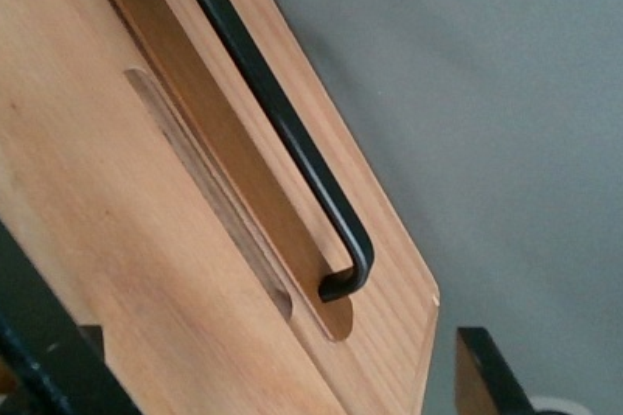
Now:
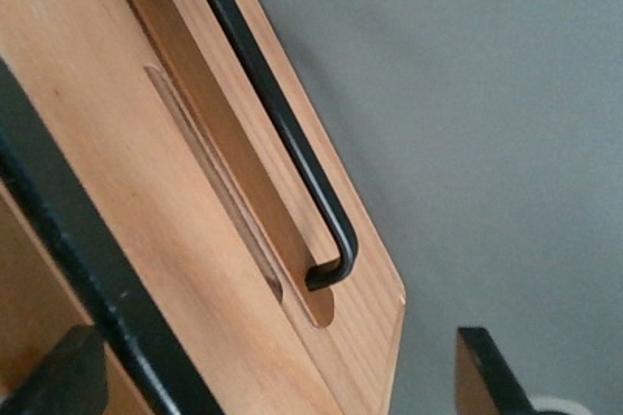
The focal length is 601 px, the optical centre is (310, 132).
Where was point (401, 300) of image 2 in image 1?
[434, 301]
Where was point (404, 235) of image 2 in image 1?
[436, 232]
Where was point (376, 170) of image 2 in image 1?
[402, 164]
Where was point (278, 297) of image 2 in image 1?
[286, 312]
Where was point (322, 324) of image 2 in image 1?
[338, 337]
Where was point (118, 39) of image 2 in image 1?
[95, 43]
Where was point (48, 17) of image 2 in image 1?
[8, 25]
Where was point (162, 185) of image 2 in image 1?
[144, 200]
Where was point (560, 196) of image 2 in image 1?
[604, 187]
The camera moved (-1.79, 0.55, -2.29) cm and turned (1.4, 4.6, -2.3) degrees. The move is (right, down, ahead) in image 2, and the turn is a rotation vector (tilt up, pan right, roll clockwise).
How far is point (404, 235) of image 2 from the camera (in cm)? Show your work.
Match in image 1: (436, 232)
Lens distortion: small
With the camera's turn undone = (436, 232) rotated by (-1.4, -4.6, 2.3) degrees = (382, 250)
Disparity in x = 382 - 404 = -22 px
Pixels from centre = 382 - 310 = 72 px
Depth = (focal length × move right - pixels from centre × move ahead) / disparity = (601 × (-1.79) - 72 × (-2.29)) / (-22) = (-1075.79 - (-164.88)) / (-22) = -910.91 / (-22) = 41.4 cm
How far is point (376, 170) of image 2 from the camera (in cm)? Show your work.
Match in image 1: (402, 164)
Lens distortion: small
With the camera's turn undone = (402, 164) rotated by (-1.4, -4.6, 2.3) degrees = (352, 181)
Disparity in x = 352 - 376 = -24 px
Pixels from centre = 352 - 310 = 42 px
Depth = (focal length × move right - pixels from centre × move ahead) / disparity = (601 × (-1.79) - 42 × (-2.29)) / (-24) = (-1075.79 - (-96.18)) / (-24) = -979.61 / (-24) = 40.8 cm
